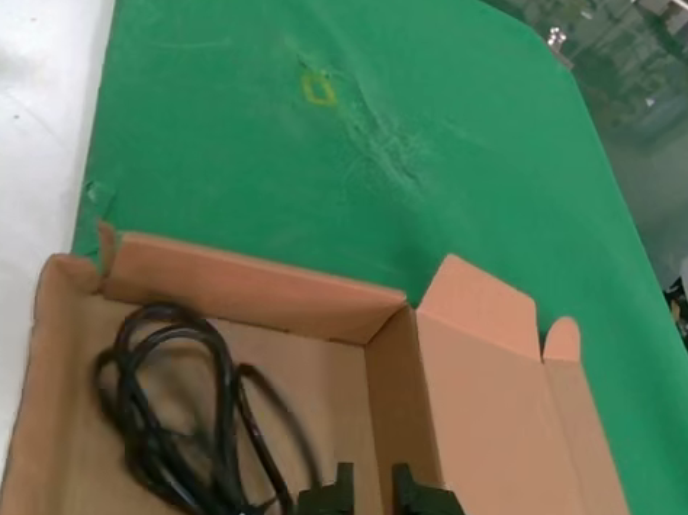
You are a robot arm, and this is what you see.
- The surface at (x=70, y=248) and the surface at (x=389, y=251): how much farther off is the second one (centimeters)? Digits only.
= 11.8
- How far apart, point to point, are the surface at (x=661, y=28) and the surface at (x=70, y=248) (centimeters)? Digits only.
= 475.0
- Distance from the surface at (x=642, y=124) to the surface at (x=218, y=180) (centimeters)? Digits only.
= 324.1
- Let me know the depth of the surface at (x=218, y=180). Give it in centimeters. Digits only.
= 39.7
